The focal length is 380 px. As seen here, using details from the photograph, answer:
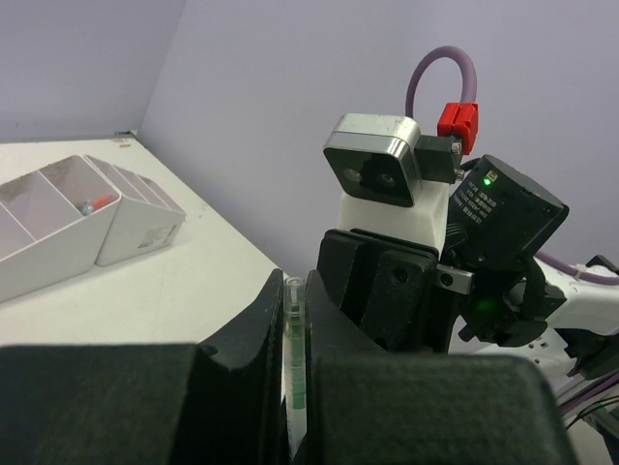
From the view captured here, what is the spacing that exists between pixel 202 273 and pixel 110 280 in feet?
0.49

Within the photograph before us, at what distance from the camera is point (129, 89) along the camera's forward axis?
811mm

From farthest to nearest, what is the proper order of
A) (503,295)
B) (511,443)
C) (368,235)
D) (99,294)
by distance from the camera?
1. (99,294)
2. (503,295)
3. (368,235)
4. (511,443)

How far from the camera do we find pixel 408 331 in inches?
6.99

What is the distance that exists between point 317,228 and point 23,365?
0.75 metres

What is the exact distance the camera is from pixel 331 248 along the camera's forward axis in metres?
0.19

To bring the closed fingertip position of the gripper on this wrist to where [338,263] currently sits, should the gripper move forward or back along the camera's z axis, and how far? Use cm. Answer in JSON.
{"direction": "forward", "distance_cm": 3.8}

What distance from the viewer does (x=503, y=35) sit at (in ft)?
1.90

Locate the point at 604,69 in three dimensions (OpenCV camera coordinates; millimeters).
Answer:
(418, -240, 539)

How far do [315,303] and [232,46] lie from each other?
0.79m

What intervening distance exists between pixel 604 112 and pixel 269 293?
0.65m

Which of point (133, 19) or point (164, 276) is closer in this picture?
point (164, 276)

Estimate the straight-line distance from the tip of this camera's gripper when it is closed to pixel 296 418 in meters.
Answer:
0.05

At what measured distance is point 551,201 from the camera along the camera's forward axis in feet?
0.74

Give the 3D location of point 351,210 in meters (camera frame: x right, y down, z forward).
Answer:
(0.020, -0.013, 0.206)

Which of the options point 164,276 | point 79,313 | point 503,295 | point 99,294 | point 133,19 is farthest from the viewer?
point 133,19

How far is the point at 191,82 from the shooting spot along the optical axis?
2.703ft

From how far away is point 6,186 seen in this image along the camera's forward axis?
44.3 centimetres

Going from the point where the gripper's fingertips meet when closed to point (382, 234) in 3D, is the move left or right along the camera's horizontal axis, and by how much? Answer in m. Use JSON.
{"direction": "right", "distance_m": 0.043}

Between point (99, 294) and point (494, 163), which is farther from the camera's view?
point (99, 294)

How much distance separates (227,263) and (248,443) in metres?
0.66

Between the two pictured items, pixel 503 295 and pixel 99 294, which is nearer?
pixel 503 295

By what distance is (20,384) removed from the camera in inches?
1.27

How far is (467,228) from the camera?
0.23 meters

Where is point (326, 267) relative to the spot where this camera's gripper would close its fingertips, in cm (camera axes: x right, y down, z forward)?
(1.4, -0.8, 4.2)

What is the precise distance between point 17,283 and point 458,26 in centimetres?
71.4

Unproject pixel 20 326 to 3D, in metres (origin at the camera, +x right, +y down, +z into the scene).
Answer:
(-0.336, 0.104, 0.424)
